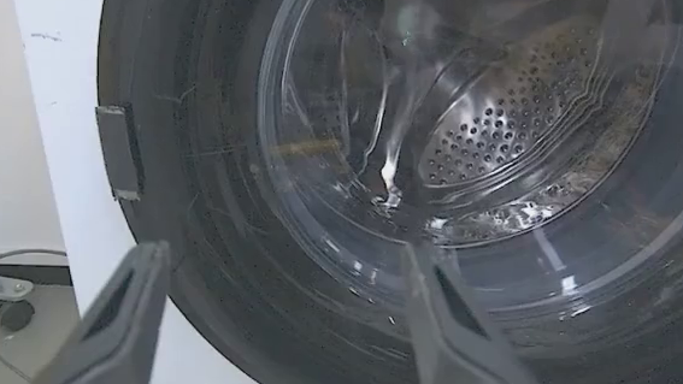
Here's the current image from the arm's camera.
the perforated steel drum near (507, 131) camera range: 46.0 centimetres
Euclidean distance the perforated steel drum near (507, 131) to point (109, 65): 29.0 centimetres
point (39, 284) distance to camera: 107.5 centimetres
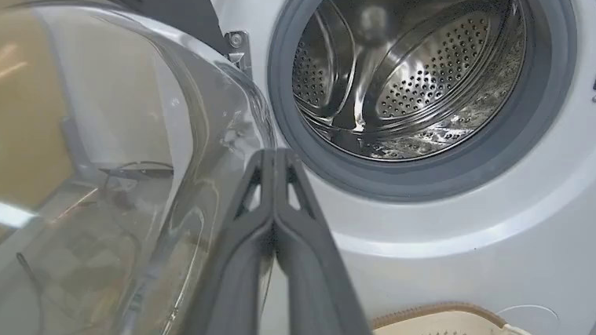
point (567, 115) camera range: 44.4 centimetres
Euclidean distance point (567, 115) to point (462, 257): 22.3 centimetres
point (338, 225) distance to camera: 54.6 centimetres
